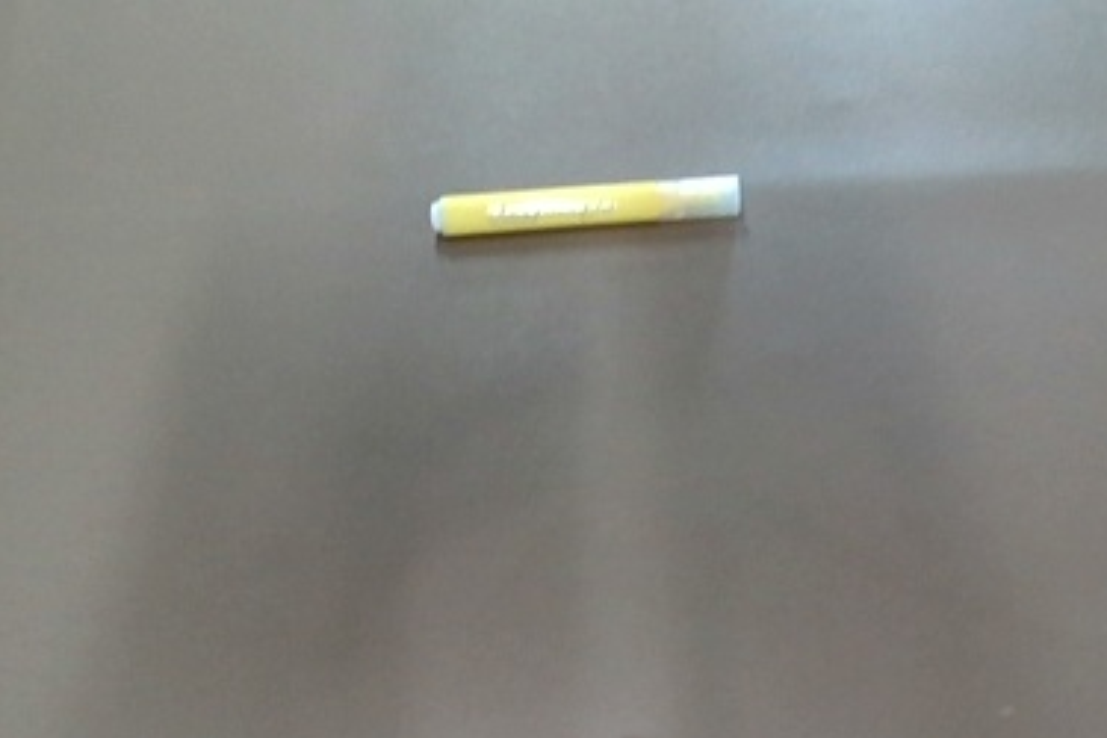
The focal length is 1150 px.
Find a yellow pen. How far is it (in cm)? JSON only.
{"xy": [585, 205], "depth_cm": 48.5}
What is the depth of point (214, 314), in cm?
47.4
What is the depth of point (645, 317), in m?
0.464
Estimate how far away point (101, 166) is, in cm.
53.2
